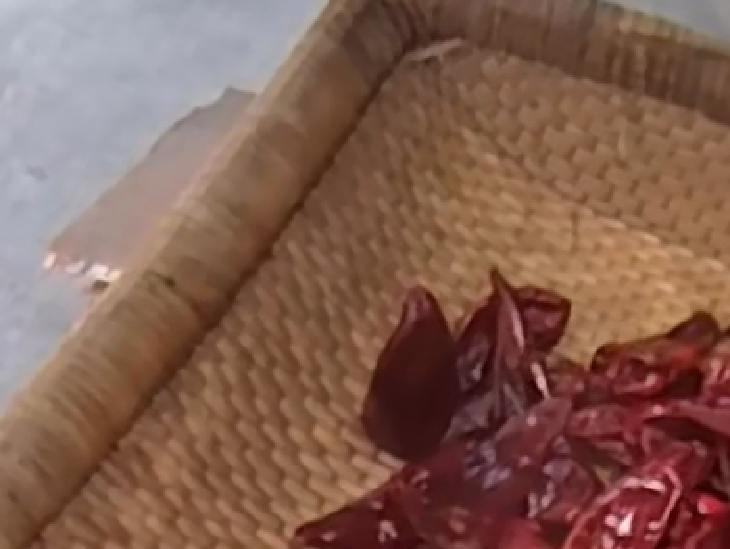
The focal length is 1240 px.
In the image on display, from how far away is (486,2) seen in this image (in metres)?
0.619

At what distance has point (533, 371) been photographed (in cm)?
57.4

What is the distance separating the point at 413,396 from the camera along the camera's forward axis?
1.773 feet

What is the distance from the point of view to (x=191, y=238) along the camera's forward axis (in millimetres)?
544

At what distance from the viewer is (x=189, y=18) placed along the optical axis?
6.972 ft

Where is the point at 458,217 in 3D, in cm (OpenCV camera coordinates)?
(4.8, -2.9, 64.6)

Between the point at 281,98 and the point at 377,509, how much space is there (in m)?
0.194

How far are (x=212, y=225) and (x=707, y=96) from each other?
0.800 feet

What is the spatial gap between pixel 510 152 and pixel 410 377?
17.7 cm

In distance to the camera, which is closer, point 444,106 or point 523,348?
point 523,348

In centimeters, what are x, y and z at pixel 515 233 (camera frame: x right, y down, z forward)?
(7.9, -2.1, 65.5)

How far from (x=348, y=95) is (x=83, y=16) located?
1.493 m

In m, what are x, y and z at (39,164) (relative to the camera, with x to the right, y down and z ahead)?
(-0.428, -0.143, 1.678)

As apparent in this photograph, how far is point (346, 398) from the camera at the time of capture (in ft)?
1.904

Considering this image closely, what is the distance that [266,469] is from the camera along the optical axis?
0.550 m

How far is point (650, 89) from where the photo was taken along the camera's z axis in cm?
61.1

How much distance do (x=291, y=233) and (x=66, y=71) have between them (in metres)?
1.346

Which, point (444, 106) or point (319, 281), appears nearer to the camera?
point (319, 281)

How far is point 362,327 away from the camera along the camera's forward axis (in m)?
0.599

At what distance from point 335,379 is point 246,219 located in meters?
0.085
